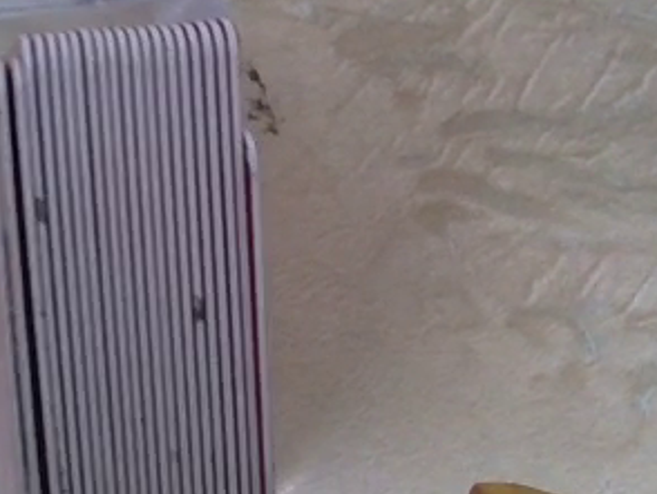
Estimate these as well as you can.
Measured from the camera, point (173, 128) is 6.9 centimeters away.
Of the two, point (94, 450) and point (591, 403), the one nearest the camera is point (94, 450).
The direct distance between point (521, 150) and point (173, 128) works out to 8.6 centimeters.
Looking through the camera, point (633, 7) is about 13.8 centimeters away.
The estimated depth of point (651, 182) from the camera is 14.3 centimeters.
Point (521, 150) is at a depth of 14.4 centimeters.
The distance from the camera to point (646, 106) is 14.1 centimeters.
